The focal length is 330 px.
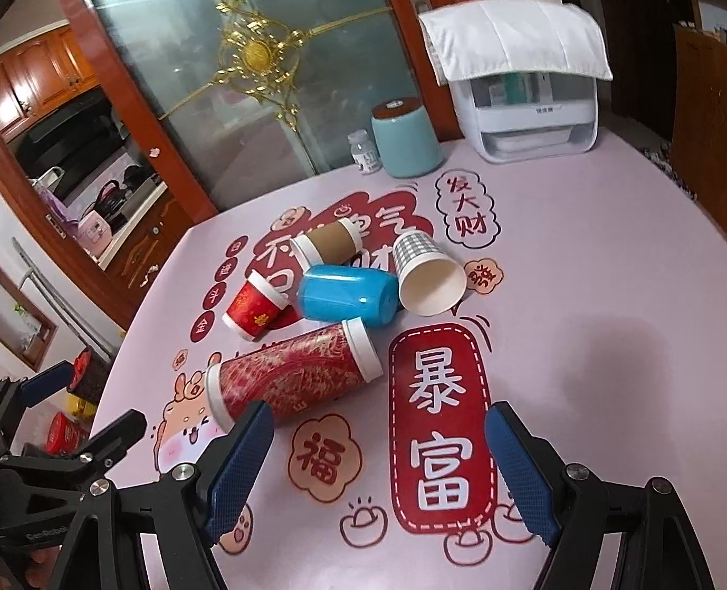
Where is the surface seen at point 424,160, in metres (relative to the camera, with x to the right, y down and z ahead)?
(0.109, -0.250, 0.554)

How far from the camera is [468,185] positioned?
0.509m

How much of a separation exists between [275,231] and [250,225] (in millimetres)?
109

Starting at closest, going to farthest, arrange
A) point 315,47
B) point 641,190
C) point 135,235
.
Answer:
1. point 641,190
2. point 315,47
3. point 135,235

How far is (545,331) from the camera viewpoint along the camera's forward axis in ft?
0.977

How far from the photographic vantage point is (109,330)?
4.197ft

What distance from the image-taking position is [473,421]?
268 millimetres

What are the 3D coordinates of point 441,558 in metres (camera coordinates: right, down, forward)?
(0.062, 0.215, 0.196)

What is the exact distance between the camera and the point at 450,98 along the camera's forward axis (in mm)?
584

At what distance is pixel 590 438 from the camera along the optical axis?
0.700ft

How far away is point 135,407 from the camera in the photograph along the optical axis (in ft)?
1.466

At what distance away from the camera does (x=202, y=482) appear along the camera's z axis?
0.070 metres

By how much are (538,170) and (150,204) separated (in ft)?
6.108

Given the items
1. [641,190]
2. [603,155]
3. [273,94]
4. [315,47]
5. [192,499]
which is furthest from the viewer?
[273,94]

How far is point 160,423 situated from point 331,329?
343mm

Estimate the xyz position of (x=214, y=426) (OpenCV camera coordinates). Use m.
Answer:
(-0.196, 0.166, 0.365)

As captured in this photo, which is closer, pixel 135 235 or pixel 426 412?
pixel 426 412

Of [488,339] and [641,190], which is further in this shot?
[641,190]

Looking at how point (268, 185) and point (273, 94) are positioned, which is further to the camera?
point (268, 185)

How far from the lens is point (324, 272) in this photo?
376 millimetres

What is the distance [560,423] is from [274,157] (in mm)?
812

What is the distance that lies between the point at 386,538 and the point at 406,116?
58.9 centimetres

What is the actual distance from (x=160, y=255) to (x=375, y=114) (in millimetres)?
1549
